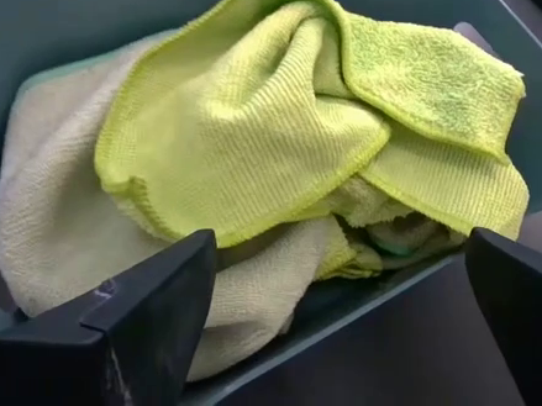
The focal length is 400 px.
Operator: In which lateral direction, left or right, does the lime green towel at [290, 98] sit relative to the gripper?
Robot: Left.
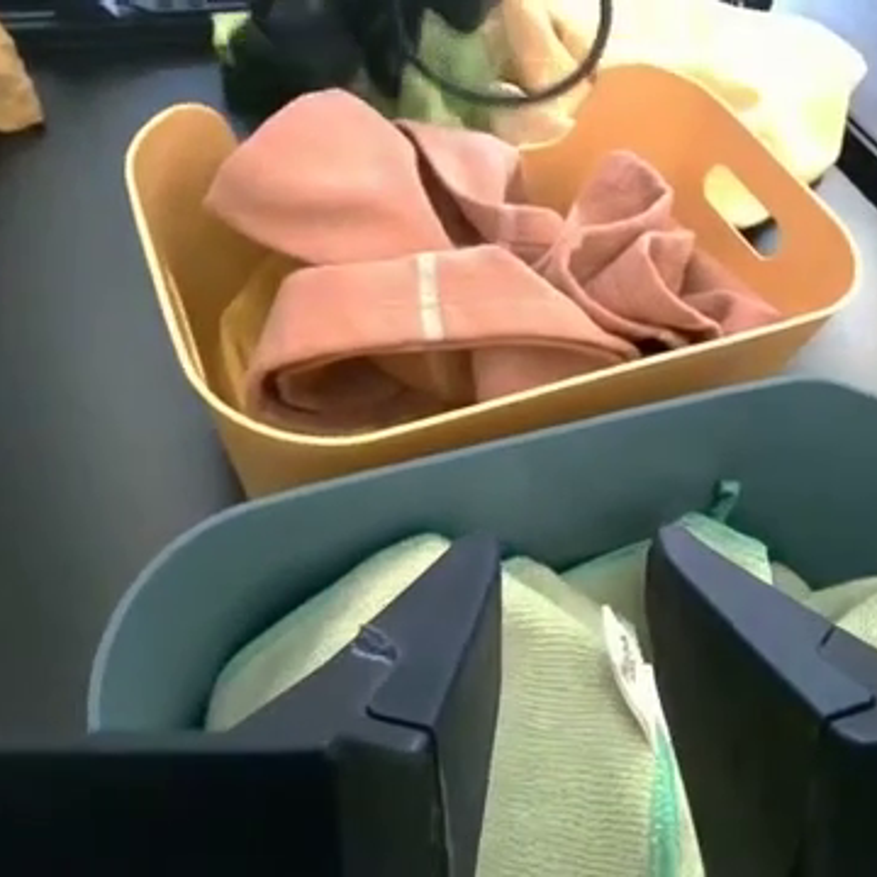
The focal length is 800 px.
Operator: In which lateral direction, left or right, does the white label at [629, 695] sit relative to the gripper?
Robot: Right.
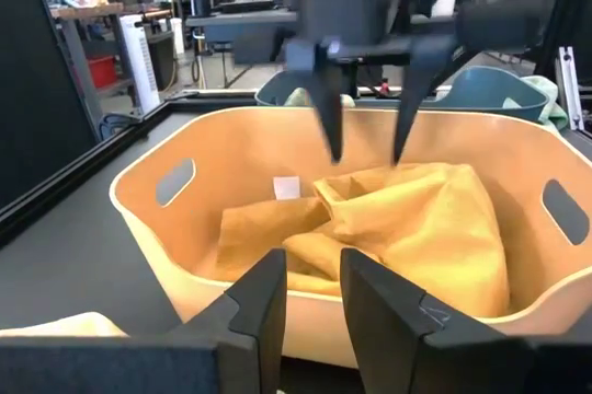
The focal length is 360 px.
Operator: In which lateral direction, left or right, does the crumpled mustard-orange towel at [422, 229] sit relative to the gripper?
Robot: Right.
